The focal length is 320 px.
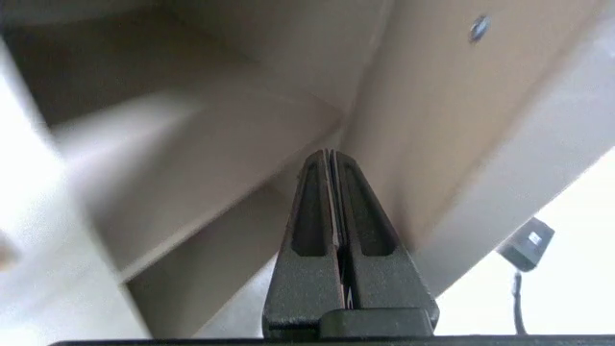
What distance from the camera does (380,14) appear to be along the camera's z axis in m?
0.388

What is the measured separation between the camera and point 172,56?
0.528 m

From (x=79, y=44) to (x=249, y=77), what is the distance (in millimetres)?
282

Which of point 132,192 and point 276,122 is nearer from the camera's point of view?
point 132,192

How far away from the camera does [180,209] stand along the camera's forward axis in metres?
0.320

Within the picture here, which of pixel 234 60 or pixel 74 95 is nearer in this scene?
pixel 74 95

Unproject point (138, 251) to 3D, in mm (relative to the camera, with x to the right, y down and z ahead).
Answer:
(-150, 68, 280)

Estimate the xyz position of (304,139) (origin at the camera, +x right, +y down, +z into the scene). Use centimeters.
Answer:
(-0.2, -4.9, 43.5)

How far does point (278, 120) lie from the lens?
1.489 feet

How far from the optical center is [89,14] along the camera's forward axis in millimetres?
588

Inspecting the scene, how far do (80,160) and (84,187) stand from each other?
44mm

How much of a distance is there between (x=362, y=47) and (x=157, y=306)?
1.673 feet

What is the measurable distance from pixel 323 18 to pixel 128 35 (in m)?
0.364

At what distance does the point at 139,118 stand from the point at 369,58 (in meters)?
0.312

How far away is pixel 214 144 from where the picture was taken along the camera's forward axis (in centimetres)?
39.4

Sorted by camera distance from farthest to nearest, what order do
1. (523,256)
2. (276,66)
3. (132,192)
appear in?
1. (523,256)
2. (276,66)
3. (132,192)

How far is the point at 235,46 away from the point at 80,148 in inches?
12.94

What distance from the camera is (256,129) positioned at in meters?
0.432

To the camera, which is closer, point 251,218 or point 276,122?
point 276,122

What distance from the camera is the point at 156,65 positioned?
1.630 ft

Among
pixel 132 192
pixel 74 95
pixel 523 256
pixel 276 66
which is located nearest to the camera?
pixel 132 192

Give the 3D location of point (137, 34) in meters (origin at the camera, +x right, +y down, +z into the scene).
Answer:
(-0.305, -0.257, 0.565)

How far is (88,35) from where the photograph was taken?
534mm
